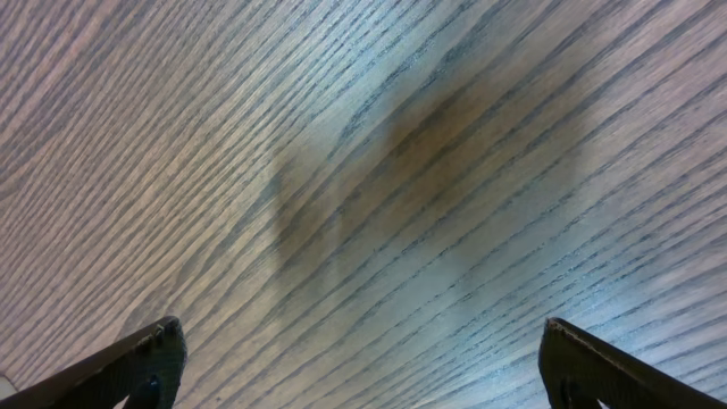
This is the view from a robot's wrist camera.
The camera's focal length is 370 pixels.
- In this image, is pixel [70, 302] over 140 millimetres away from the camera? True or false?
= True.
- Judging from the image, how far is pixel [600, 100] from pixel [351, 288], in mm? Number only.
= 114
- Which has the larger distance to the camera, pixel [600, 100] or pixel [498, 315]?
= pixel [498, 315]
